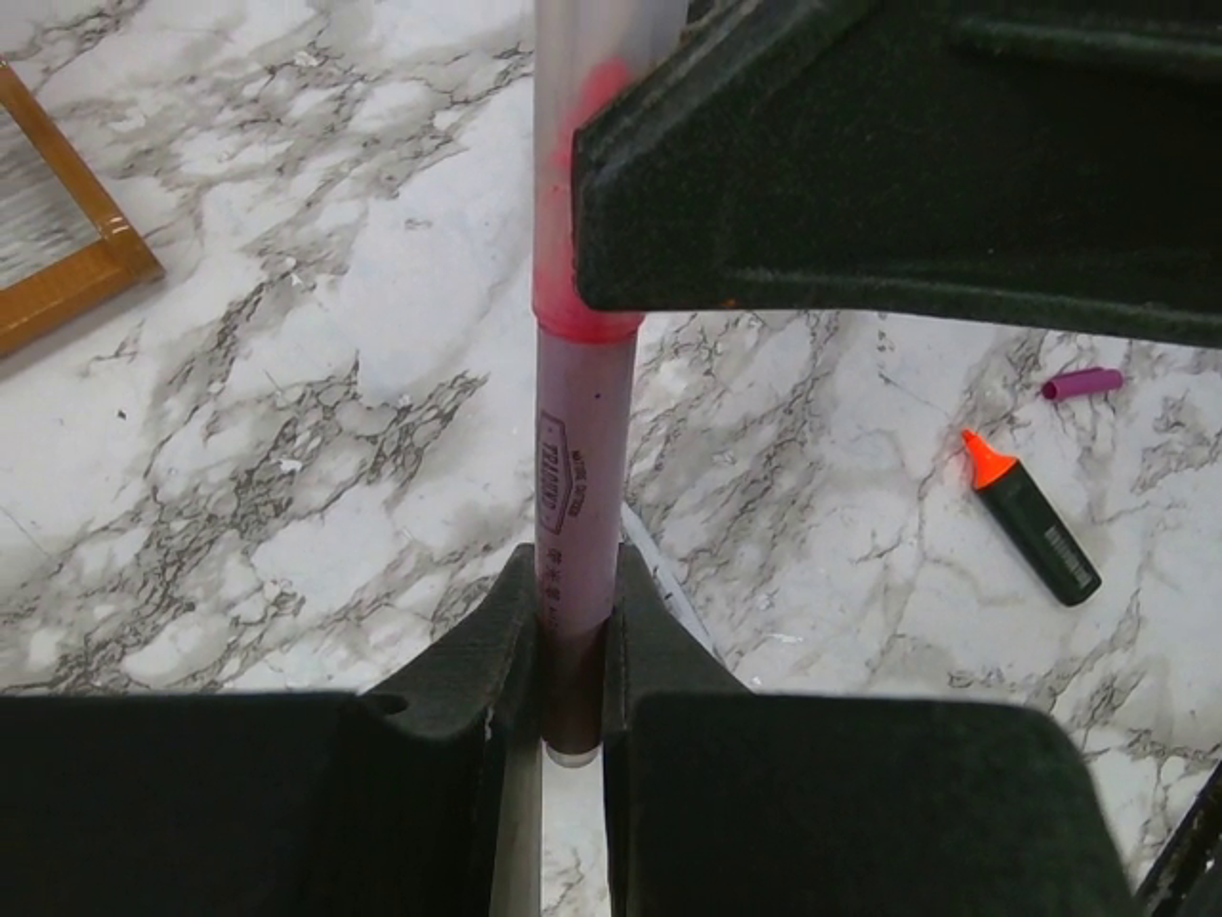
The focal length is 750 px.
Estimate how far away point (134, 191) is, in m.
0.333
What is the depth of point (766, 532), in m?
0.349
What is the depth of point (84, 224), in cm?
32.3
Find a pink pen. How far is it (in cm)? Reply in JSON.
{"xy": [596, 46], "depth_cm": 6.7}
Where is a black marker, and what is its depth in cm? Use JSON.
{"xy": [1003, 482], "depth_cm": 36.0}
